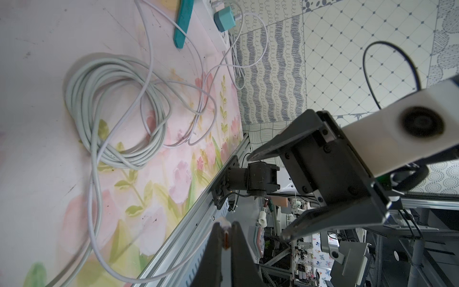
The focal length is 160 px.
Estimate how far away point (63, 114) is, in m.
0.162
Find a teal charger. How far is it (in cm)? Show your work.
Position in the image: (225, 18)
Edge pixels: (215, 24), (233, 15)
Size in pixels = √((233 − 215)² + (24 − 15)²) = 20 px
Actual size ≈ 5.0 cm
Distance from the camera = focal length × actual size / size in pixels = 160 × 5.0 / 20 = 40.0 cm
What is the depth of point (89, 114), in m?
0.179
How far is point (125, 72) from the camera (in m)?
0.212
